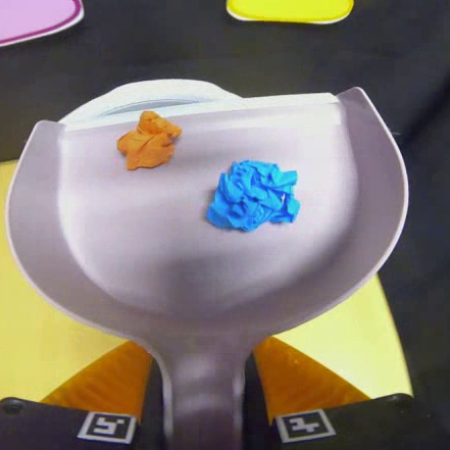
Viewed from the camera, which direction does the orange wad located at (150, 141) move if it trades places with the blue wad located at (253, 197): right or left?
right
If someone meant to list the blue wad located at (253, 197) and the orange wad located at (150, 141) from right to left but mistakenly went left to right, which would they name first, the blue wad located at (253, 197) or the orange wad located at (150, 141)?
the orange wad
